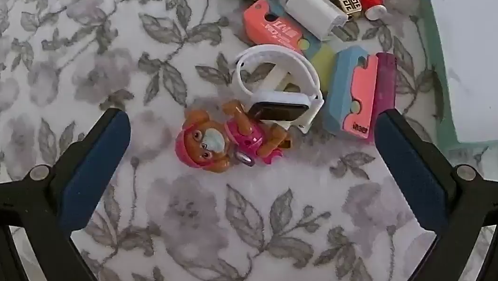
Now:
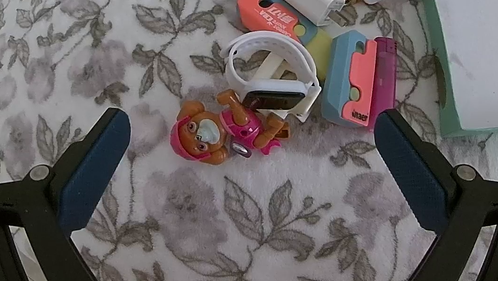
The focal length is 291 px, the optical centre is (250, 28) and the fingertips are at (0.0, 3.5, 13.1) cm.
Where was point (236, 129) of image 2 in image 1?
[240, 138]
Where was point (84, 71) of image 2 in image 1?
[89, 77]
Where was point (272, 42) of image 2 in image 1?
[277, 55]
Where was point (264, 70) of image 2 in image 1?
[269, 82]
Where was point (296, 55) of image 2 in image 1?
[300, 68]
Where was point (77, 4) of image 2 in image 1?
[83, 10]
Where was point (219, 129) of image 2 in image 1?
[224, 138]
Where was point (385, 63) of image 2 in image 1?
[385, 78]
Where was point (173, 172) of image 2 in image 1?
[176, 179]
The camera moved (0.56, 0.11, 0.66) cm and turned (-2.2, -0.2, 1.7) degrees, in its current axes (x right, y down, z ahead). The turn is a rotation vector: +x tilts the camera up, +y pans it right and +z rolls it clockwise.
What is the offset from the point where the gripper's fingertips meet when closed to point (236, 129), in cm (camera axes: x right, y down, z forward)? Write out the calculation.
Match in image 1: (240, 138)
Lens distortion: small
Without the rotation = (240, 138) rotated by (2.2, 0.2, -1.7) degrees = (244, 126)
Shift in x = 244 - 236 = 8 px, too small to triangulate
Depth: about 18.7 cm
Right of the camera: about -0.9 cm
Down from the camera: about 6.8 cm
From the fingertips = (right, down, depth) - fingertips = (-0.9, 6.8, 18.7) - (0.0, 3.5, 13.1) = (-0.9, 3.3, 5.6) cm
Between the fingers? no
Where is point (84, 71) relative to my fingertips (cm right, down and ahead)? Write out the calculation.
Match in image 1: (89, 77)
Lens distortion: too large to triangulate
Depth: about 25.2 cm
Right of the camera: about -16.4 cm
Down from the camera: about 4.3 cm
From the fingertips = (right, down, depth) - fingertips = (-16.4, 4.3, 25.2) - (0.0, 3.5, 13.1) = (-16.4, 0.8, 12.1) cm
Between the fingers? no
